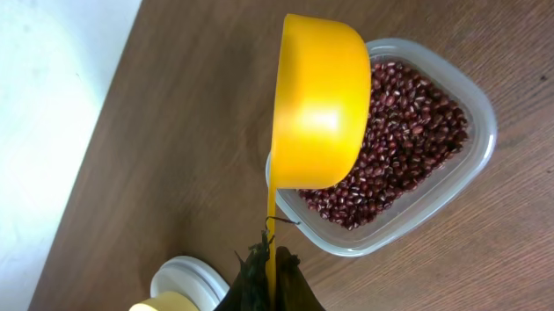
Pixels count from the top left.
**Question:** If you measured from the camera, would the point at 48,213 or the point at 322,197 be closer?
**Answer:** the point at 322,197

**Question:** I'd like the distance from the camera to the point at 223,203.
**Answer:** 0.376 meters

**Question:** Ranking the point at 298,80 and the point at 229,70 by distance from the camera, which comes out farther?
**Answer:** the point at 229,70

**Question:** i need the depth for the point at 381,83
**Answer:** 0.218 meters

